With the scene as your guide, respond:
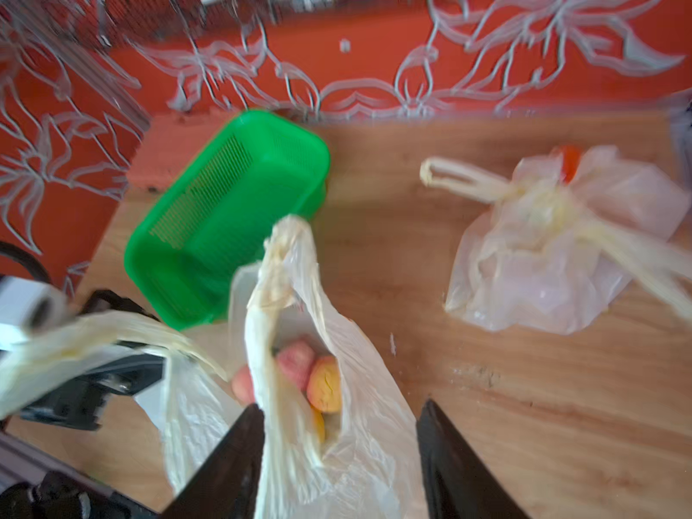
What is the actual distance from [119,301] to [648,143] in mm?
742

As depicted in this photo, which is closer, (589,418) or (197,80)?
(589,418)

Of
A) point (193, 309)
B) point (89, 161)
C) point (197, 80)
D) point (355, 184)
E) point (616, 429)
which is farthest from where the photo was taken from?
point (89, 161)

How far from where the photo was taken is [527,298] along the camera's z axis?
318 millimetres

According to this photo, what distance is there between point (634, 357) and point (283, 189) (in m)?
0.597

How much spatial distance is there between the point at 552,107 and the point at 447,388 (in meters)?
0.494

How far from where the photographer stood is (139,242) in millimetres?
536

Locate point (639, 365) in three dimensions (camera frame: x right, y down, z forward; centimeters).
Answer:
(36.0, 12.1, 36.3)

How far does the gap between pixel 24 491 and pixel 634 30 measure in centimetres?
107.4

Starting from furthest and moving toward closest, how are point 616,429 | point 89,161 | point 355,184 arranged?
1. point 89,161
2. point 355,184
3. point 616,429

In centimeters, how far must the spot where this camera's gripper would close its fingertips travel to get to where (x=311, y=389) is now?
30.5

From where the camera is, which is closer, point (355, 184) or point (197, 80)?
point (355, 184)

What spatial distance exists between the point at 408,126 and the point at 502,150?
182 mm

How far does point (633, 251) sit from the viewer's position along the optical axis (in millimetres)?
278

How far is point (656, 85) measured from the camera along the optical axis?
0.480 metres

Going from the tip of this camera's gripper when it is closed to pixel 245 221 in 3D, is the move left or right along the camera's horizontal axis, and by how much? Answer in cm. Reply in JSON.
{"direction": "left", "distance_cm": 20.9}

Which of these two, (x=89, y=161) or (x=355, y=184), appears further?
(x=89, y=161)

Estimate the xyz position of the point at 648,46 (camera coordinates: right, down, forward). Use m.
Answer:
(0.462, -0.303, 0.440)

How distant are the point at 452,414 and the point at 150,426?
49.3cm

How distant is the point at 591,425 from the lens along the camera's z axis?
35.5 centimetres

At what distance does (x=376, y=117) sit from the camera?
0.640m

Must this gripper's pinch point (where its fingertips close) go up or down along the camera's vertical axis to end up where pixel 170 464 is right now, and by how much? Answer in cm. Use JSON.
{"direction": "down", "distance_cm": 9.2}

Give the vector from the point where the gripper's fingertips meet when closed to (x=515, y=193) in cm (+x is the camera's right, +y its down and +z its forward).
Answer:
(18.5, -11.6, 22.0)

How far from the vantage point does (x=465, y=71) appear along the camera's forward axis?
0.515 meters

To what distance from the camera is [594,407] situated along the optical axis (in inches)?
14.20

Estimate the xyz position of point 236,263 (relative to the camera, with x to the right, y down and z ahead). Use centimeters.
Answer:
(-21.5, 0.6, 56.7)

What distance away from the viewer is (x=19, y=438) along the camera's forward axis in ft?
1.829
